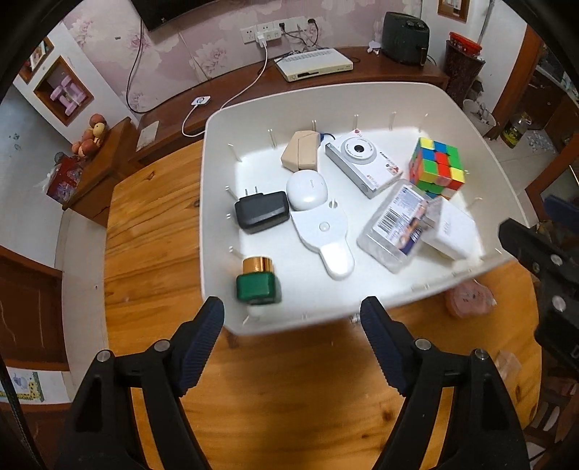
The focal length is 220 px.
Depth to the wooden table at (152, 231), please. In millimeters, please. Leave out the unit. 279
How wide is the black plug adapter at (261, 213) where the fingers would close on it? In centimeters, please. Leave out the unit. 4.1
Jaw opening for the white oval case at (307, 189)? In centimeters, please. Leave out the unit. 4.5
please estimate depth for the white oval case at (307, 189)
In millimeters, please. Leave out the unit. 236
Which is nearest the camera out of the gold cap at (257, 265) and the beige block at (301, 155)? gold cap
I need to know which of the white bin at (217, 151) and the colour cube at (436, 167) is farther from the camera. white bin
